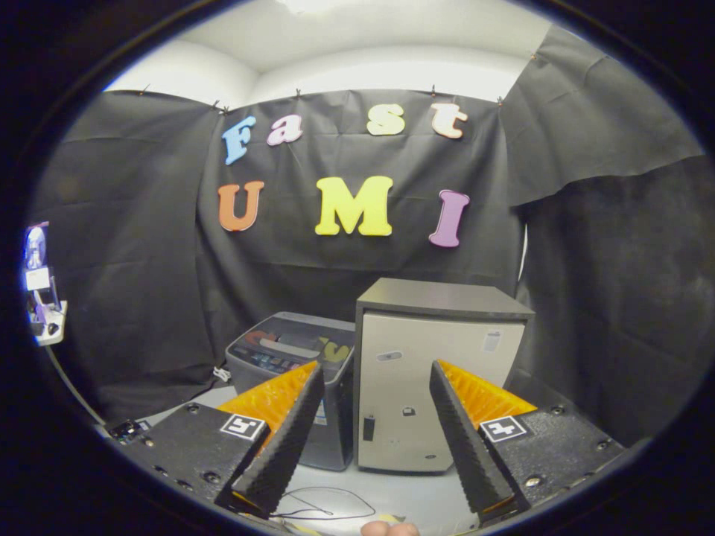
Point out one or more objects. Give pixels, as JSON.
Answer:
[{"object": "white bench", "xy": [413, 499]}]

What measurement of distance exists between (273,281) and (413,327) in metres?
0.94

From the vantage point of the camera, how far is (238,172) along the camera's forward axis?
1.18m

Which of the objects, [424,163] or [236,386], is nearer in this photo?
[236,386]

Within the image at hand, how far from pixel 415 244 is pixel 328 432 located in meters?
0.91

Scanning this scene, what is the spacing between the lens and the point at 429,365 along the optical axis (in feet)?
1.52

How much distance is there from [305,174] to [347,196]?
0.874 feet

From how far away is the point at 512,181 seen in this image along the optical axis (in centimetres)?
81.9

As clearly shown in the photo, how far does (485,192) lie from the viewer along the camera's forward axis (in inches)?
36.27

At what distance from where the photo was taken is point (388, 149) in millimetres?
976

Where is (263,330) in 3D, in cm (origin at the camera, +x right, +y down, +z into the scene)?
(-33.9, 24.8, 77.9)

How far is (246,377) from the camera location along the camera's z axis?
595mm

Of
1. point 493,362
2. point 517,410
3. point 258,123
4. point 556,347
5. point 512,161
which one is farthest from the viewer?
point 258,123

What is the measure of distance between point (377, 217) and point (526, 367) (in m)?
1.03

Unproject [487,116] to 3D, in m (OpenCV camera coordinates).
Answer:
(0.640, -0.918, 0.854)

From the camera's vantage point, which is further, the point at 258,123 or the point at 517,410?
the point at 258,123

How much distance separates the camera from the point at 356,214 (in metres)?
1.05

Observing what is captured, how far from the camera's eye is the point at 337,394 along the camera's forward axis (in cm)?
55.5
